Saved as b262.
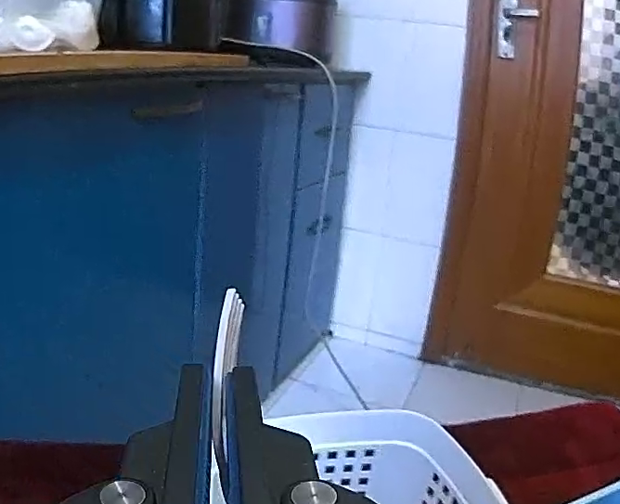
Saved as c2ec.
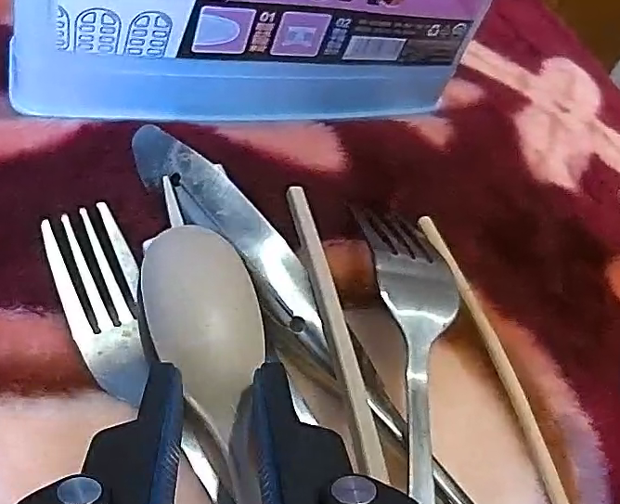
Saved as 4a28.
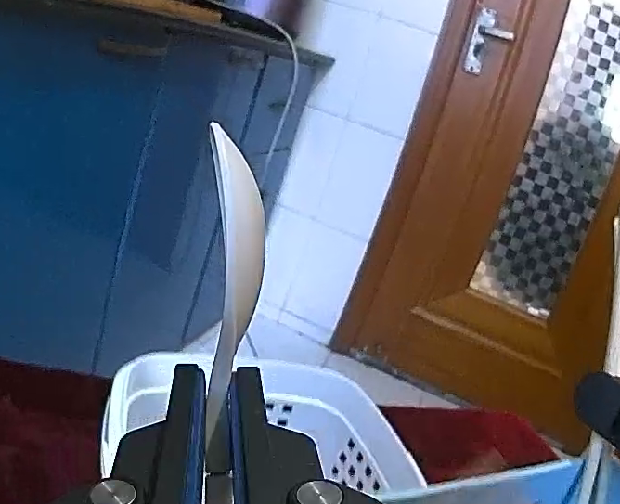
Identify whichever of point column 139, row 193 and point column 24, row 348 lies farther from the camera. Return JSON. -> {"answer": "point column 139, row 193"}
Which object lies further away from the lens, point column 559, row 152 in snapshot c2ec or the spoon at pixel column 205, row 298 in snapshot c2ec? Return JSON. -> {"answer": "point column 559, row 152 in snapshot c2ec"}
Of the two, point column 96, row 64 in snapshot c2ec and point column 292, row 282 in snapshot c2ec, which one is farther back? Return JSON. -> {"answer": "point column 96, row 64 in snapshot c2ec"}
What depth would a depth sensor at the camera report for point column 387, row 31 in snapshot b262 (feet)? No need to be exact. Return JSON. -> {"answer_ft": 5}
